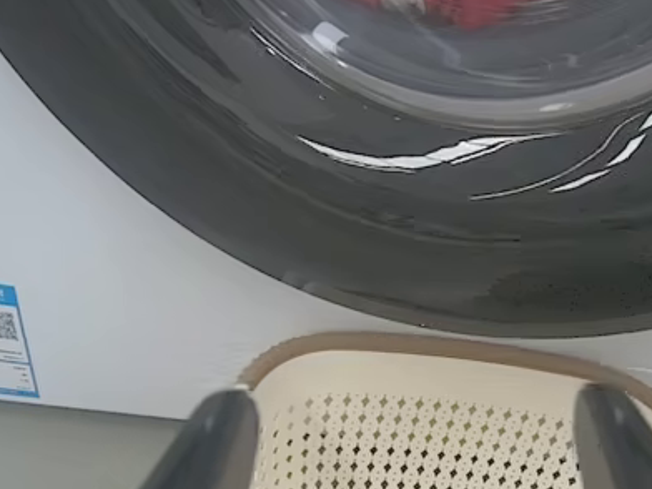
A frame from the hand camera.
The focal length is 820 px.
[request] How much greater is the camera distance to the spot at pixel (x=240, y=300) than to the spot at pixel (x=506, y=160)? In cm, please. Tell me briefly.
[reply] Approximately 11.9cm.
[request] How much greater is the camera distance to the spot at pixel (x=52, y=439) than to the spot at pixel (x=328, y=263)? In cm, please. Tell me briefly.
[reply] Approximately 15.4cm.
[request] What is the depth value of the spot at pixel (x=32, y=97)? In cm, please. Tell me briefly.
[reply] Estimated at 44.5cm.
[request] distance from camera to the spot at pixel (x=558, y=158)? In cm, please. Answer in a sentence.
[reply] Its depth is about 39.5cm.
[request] From this vantage point, how far off is the spot at pixel (x=338, y=250)? In cm, please. Tell me briefly.
[reply] About 43.7cm.
[request] Give the 3D distance separating the spot at pixel (x=240, y=300) and the spot at pixel (x=506, y=160). In cm, please. Tell me briefly.
[reply] roughly 20.1cm
